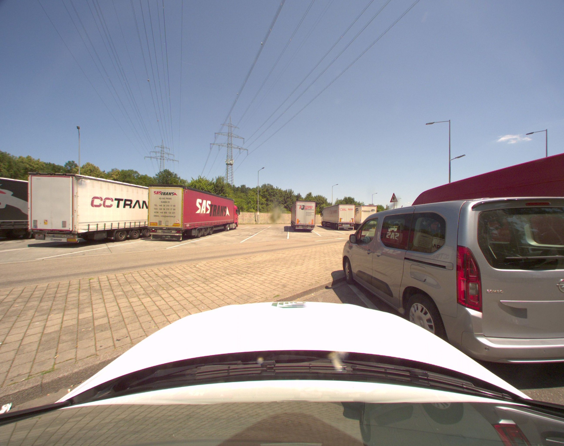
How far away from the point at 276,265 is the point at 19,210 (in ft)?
61.7

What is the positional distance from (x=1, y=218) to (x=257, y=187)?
4549 centimetres

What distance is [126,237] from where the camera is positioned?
50.4 ft

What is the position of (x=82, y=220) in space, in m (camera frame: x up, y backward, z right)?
(0.08, -11.83, -11.42)

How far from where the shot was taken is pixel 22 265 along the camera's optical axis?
7.64 meters

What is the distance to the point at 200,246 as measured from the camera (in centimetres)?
1356

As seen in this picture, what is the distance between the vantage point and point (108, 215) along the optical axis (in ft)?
44.2

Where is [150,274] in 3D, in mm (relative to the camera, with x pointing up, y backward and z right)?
(-1366, -5535, -3561)

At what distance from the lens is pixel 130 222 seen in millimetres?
15389

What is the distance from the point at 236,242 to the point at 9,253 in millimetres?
11092

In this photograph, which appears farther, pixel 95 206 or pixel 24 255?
pixel 95 206

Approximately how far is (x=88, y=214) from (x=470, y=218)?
16.6 metres

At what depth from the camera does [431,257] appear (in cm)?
234

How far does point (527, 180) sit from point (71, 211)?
1746cm

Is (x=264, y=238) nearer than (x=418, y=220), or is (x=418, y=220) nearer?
(x=418, y=220)

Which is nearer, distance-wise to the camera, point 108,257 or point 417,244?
point 417,244

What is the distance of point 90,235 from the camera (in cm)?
1266

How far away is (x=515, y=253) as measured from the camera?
1972 millimetres

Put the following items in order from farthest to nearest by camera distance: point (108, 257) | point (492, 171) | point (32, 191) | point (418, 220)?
point (32, 191), point (108, 257), point (492, 171), point (418, 220)

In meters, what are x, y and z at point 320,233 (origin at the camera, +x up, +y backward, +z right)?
(-1.44, -26.07, 4.28)

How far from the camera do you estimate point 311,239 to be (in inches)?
713

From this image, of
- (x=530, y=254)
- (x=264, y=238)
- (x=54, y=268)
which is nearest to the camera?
(x=530, y=254)

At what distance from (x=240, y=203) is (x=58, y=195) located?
3767cm
